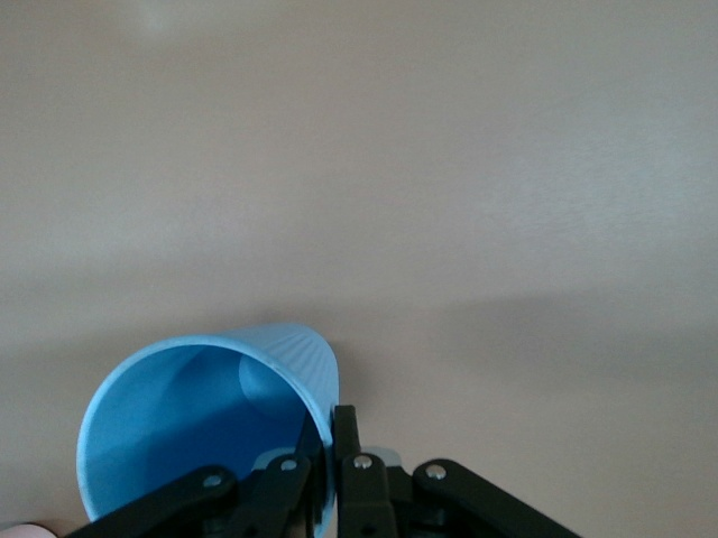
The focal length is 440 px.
[request] Tell me the distance from the viewpoint to the spot at pixel (478, 420).
[1] 394 millimetres
[2] 694 millimetres
[3] 224 millimetres
[reply] 1
[request] Which has more distance from the camera: the spot at pixel (158, 244) or the spot at pixel (268, 408)?
[1] the spot at pixel (158, 244)
[2] the spot at pixel (268, 408)
[reply] 1
[request] For my depth test, please say which of the spot at pixel (508, 77) and the spot at pixel (312, 377) is the farther object.
[1] the spot at pixel (508, 77)
[2] the spot at pixel (312, 377)
[reply] 1
[request] Estimate the camera's range to the spot at pixel (204, 124).
[1] 2414 millimetres
[2] 757 millimetres
[3] 424 millimetres
[4] 1352 millimetres
[reply] 3
[request] How far is the spot at pixel (28, 212) from where the picture was taken?
[1] 108 millimetres
[2] 223 millimetres
[3] 463 millimetres
[reply] 3
[request] What is the direct line distance between the spot at pixel (158, 244) and the spot at pixel (312, 377)?
[1] 188 millimetres
[2] 345 millimetres
[reply] 2
